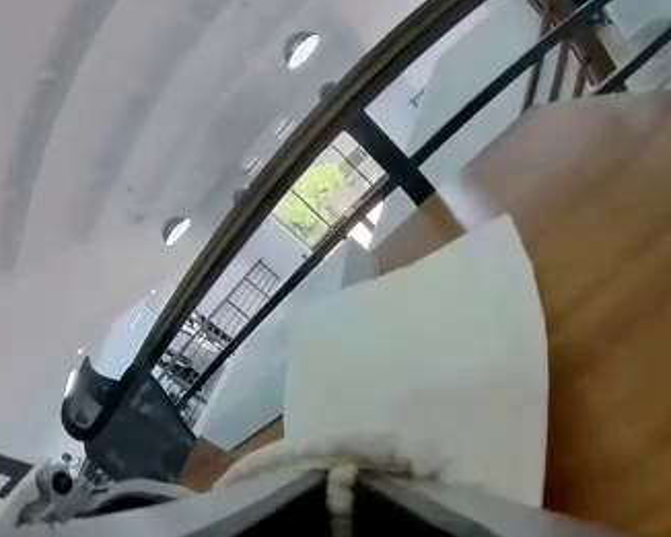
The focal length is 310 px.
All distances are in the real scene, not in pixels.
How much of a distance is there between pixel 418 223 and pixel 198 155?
6.040m

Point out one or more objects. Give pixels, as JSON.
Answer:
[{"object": "bag", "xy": [435, 342]}]

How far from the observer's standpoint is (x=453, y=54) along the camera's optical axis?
1.795m

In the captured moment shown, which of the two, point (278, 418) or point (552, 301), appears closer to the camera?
point (552, 301)

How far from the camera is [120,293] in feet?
14.990

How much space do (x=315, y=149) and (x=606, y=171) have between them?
0.570 metres

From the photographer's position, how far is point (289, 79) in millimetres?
5527

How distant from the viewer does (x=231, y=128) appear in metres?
5.645

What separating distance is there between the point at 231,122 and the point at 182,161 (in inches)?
45.57

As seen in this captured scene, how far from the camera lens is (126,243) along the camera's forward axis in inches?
196.67

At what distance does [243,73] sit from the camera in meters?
4.678

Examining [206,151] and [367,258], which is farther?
[206,151]

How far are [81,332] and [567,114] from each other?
5148mm

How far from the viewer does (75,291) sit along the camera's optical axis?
148.19 inches

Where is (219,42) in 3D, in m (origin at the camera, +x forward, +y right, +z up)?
(3.773, -1.591, 3.183)

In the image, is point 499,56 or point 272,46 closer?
point 499,56

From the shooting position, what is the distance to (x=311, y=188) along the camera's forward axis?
21.653ft

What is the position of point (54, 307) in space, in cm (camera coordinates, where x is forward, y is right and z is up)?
(333.3, -379.4, -40.0)
